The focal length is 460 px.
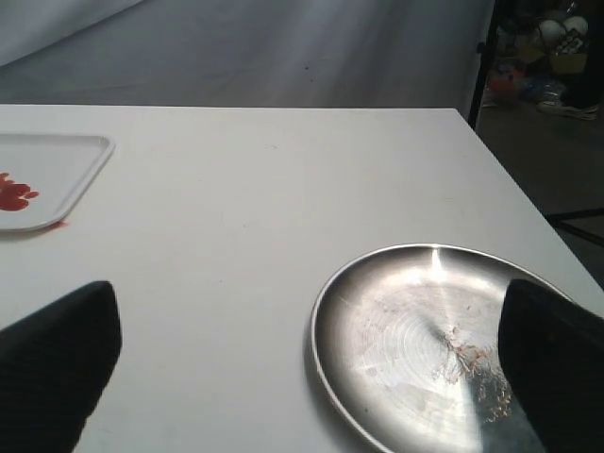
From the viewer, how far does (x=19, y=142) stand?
22.62 inches

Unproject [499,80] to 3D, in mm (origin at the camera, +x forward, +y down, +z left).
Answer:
(3176, -864, -1346)

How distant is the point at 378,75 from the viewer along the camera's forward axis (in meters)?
1.305

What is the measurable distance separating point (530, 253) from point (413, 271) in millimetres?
121

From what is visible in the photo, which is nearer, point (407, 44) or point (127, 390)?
point (127, 390)

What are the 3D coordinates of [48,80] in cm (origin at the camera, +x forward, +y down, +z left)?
(120.2, -32.6, 64.6)

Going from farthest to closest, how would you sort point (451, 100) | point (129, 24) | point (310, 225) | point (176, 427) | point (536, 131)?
point (536, 131) → point (451, 100) → point (129, 24) → point (310, 225) → point (176, 427)

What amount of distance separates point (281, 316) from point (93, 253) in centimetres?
18.1

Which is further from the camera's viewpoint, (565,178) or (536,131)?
(536,131)

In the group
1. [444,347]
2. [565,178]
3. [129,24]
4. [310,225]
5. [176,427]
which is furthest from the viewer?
[565,178]

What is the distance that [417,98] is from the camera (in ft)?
4.469

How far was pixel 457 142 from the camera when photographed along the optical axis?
619 millimetres

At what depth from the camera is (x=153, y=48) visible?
118.3 cm

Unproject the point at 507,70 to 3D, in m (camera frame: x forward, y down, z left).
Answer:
(3.265, -0.959, -1.435)

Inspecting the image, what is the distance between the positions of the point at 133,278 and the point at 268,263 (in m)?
0.112

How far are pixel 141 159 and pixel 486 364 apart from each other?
0.428 meters

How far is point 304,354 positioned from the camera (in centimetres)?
32.6

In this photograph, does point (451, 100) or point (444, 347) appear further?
point (451, 100)

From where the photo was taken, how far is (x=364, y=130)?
64.9 cm

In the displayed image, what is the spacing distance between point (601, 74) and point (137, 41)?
3.531 metres

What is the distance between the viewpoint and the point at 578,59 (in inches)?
138.42

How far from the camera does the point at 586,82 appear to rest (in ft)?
11.312

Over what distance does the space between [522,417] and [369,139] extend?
1.336ft
